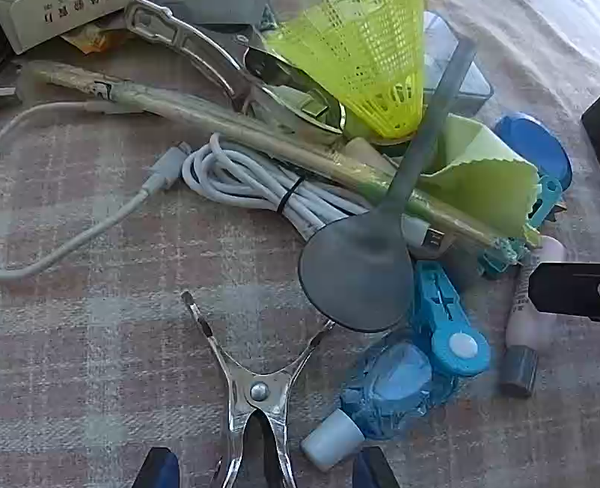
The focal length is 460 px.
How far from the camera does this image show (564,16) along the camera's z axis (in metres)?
0.351

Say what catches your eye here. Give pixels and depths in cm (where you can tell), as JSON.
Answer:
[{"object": "white cable", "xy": [274, 189]}, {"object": "metal clip", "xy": [253, 429], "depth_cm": 13.5}, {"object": "grey spoon", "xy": [370, 257], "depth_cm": 13.7}, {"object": "yellow shuttlecock", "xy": [370, 54], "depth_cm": 14.9}]

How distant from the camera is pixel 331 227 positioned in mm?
142

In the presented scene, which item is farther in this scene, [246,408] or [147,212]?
[147,212]

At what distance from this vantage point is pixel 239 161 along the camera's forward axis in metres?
0.158

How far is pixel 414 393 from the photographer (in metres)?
0.136

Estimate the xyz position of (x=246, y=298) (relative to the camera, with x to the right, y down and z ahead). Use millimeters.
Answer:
(-18, 18, 156)

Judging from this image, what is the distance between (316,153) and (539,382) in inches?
5.13

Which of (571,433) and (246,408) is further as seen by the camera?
(571,433)

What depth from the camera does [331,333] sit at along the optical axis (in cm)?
15.8

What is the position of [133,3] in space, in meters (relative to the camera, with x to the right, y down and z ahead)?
(-0.066, -0.105, 0.167)

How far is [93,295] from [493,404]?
15.5 centimetres

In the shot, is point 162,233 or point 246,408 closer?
point 246,408

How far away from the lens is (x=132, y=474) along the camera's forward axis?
0.402ft

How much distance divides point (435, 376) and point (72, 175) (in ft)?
0.492

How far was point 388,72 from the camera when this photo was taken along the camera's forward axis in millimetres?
154

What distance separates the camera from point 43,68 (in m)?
0.167

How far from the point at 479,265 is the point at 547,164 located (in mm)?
88
